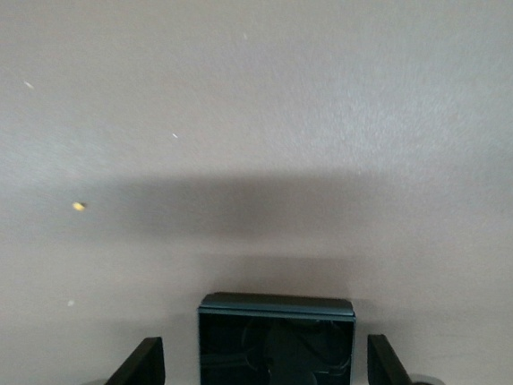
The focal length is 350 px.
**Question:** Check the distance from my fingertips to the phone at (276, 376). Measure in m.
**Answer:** 0.016 m

